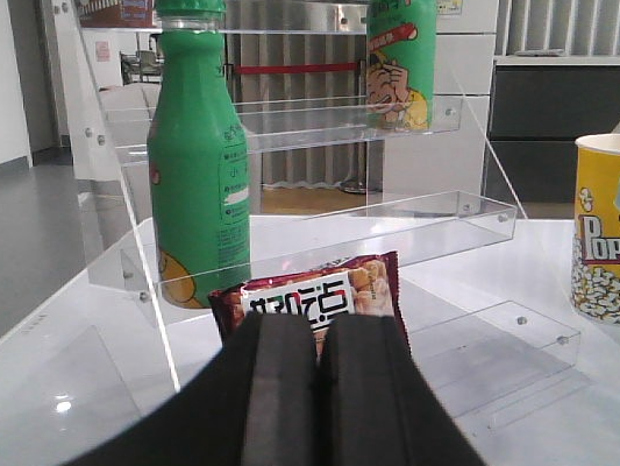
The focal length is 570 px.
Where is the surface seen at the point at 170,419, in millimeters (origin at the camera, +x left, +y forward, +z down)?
(19, 78, 25)

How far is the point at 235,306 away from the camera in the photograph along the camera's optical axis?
351 millimetres

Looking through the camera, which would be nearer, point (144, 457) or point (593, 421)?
point (144, 457)

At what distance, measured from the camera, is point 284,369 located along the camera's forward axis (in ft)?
0.309

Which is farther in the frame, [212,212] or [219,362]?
[212,212]

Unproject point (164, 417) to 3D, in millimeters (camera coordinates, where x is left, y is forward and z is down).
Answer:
(20, 79, 25)

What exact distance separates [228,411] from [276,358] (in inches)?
0.69

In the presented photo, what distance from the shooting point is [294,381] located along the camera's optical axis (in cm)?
9.1

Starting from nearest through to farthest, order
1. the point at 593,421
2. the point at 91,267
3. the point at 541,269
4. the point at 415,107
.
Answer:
the point at 593,421 → the point at 415,107 → the point at 91,267 → the point at 541,269

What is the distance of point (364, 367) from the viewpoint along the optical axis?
0.094 metres

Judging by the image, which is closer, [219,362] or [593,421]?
[219,362]

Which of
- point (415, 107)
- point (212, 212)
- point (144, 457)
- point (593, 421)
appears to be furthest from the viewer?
point (415, 107)

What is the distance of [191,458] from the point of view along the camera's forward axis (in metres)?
0.071

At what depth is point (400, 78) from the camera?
1.693 ft

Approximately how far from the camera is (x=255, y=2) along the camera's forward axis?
50.0 centimetres

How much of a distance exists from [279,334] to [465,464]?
0.136 feet

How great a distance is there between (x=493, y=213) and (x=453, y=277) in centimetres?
18.2

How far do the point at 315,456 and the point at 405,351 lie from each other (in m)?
0.032

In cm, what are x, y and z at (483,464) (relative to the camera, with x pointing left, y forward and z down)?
(-2.3, 7.5, 3.0)

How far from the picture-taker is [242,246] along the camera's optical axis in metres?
0.393

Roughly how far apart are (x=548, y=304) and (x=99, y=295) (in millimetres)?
495

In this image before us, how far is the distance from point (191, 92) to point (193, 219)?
80mm

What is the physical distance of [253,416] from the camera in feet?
0.266
